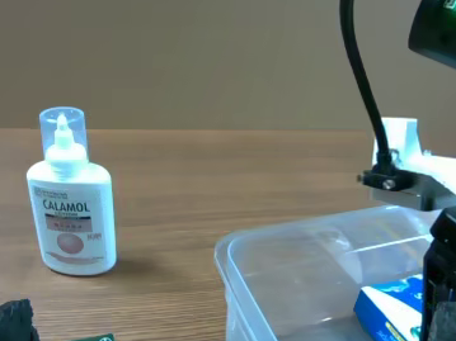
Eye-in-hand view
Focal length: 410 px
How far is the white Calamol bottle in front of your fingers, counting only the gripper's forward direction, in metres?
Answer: 0.192 m.
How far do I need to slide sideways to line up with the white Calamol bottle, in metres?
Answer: Left 0.120 m.
